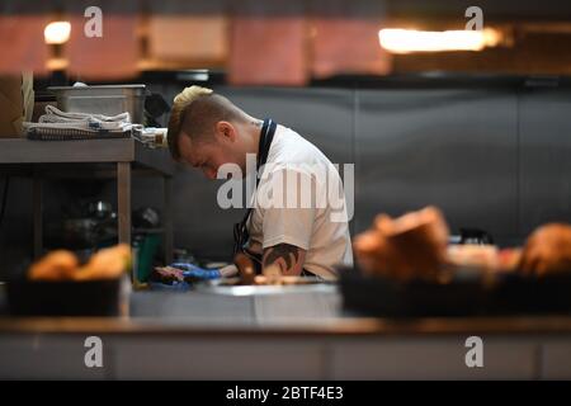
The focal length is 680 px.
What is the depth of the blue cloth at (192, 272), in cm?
232.7
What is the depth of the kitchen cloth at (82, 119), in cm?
238.1
